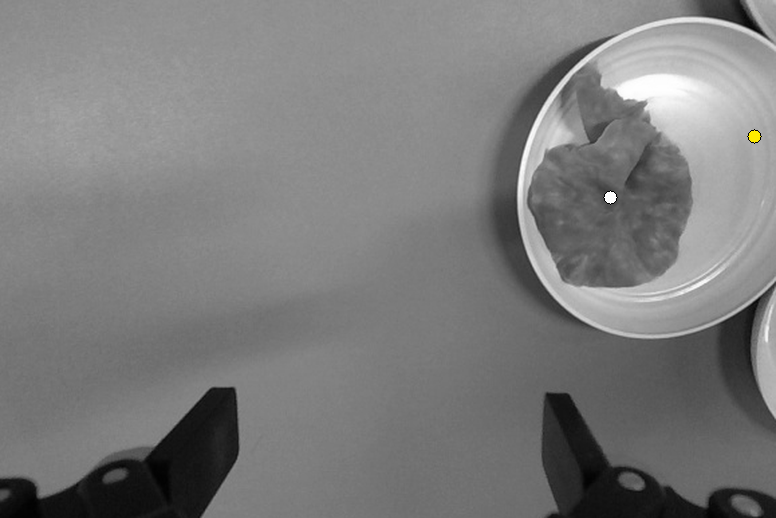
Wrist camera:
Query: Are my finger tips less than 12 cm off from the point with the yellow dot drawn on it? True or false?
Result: false
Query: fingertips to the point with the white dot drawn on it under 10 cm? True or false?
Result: false
